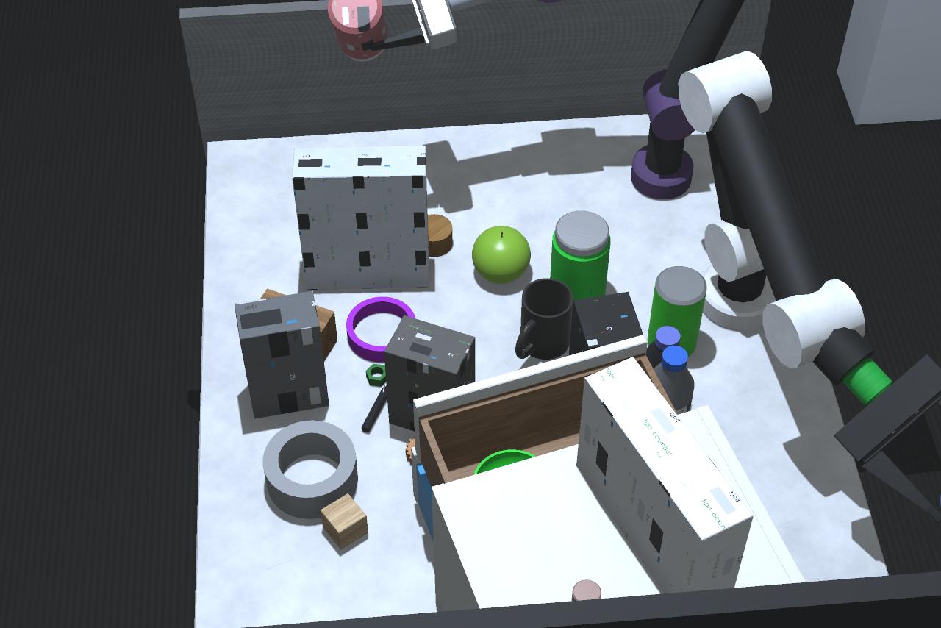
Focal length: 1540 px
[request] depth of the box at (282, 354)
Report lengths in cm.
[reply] About 189 cm from the camera.
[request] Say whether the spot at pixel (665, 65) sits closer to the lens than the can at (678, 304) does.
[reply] no
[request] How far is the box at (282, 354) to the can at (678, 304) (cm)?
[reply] I'd say 50 cm.
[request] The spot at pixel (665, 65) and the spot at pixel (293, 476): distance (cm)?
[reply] It comes to 86 cm.
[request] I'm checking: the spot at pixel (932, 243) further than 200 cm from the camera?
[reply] yes
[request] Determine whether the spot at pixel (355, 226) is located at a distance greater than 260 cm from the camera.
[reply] no
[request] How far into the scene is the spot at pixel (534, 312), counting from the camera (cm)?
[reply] About 198 cm.
